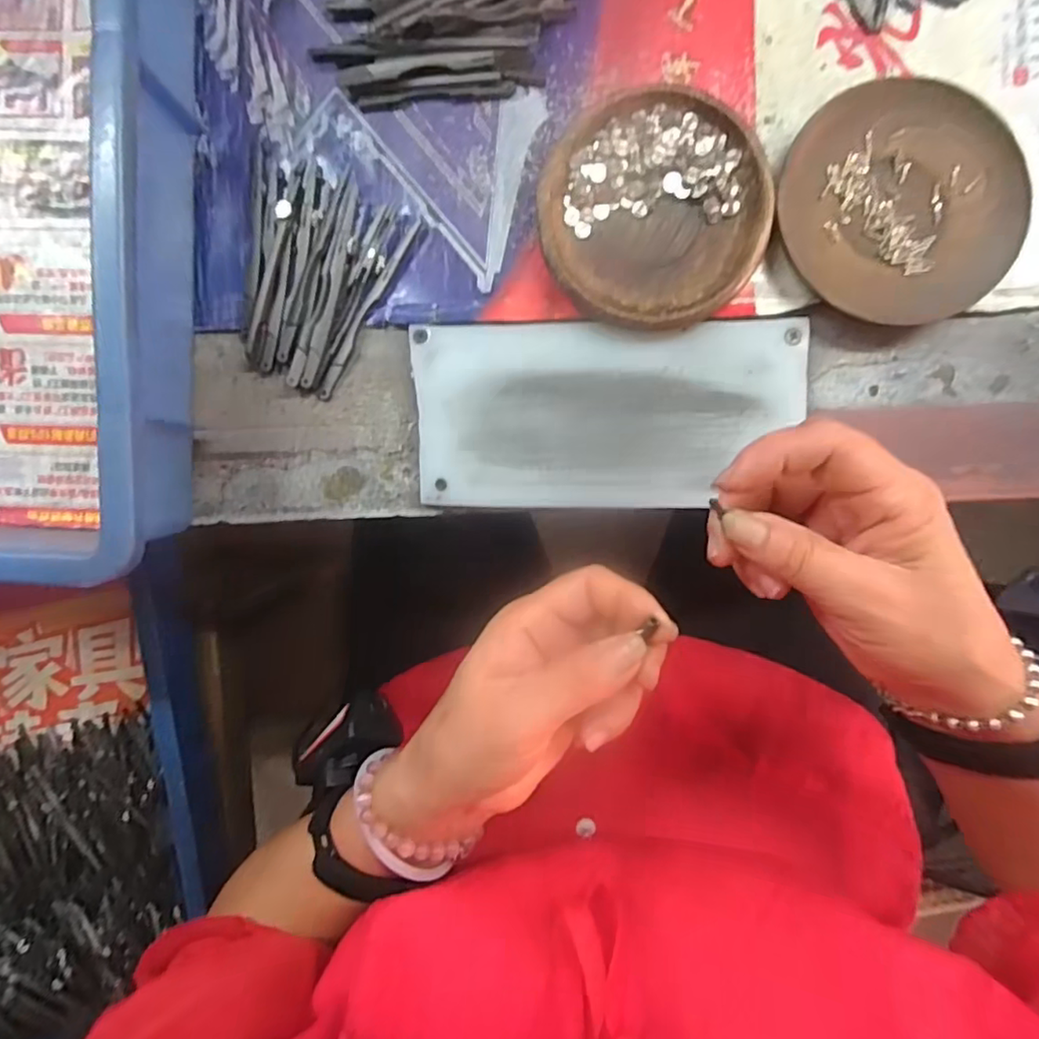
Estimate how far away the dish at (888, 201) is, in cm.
30.2
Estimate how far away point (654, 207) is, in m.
0.294
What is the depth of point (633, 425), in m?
0.309
